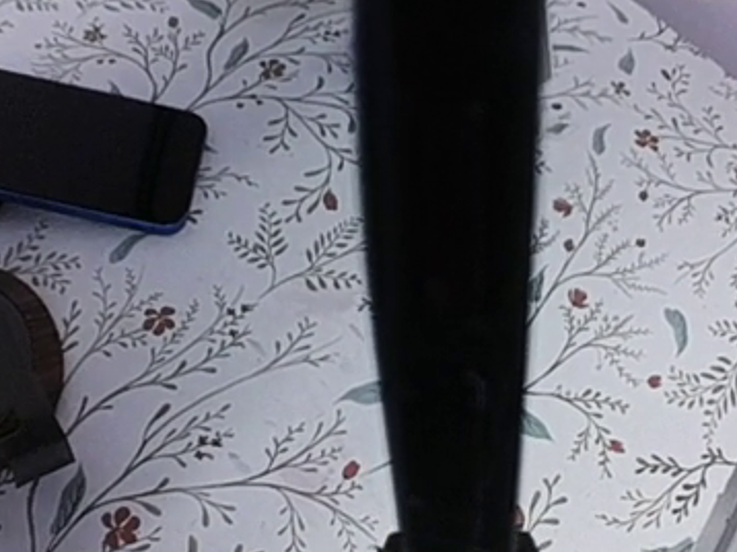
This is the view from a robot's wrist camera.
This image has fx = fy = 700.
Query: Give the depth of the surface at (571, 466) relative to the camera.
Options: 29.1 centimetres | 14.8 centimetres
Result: 29.1 centimetres
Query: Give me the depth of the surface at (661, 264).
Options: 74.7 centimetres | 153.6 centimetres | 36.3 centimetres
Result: 36.3 centimetres
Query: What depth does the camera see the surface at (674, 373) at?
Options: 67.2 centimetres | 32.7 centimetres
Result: 32.7 centimetres
